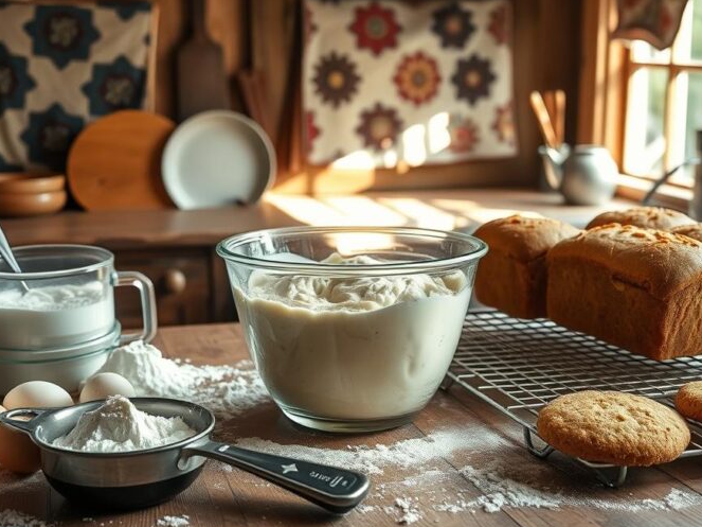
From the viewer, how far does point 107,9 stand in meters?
2.86

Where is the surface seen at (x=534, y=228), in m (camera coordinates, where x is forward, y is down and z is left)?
(1.57, -0.05, -0.28)

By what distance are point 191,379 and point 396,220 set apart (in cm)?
150

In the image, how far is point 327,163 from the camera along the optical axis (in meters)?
3.16

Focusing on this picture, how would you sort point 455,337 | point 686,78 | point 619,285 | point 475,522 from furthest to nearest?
1. point 686,78
2. point 619,285
3. point 455,337
4. point 475,522

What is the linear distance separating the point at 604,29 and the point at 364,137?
812 mm

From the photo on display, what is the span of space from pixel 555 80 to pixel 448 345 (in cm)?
237

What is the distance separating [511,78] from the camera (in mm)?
3296

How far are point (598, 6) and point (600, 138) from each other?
15.9 inches

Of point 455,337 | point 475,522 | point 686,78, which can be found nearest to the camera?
point 475,522

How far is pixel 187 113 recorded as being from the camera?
3.00 m

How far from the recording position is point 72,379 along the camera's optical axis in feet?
4.15

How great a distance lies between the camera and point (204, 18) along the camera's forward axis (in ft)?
9.76

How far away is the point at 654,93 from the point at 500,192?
1.80ft

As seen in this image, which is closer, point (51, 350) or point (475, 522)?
point (475, 522)

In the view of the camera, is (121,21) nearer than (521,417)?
No

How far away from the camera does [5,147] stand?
9.48 ft

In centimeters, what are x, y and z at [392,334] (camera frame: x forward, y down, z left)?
(109, 8, -4)

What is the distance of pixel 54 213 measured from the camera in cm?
283

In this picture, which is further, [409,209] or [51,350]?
[409,209]

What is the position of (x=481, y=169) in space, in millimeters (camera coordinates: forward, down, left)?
(3332, -307, -424)

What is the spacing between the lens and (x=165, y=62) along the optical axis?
303 centimetres

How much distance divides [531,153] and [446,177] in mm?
312
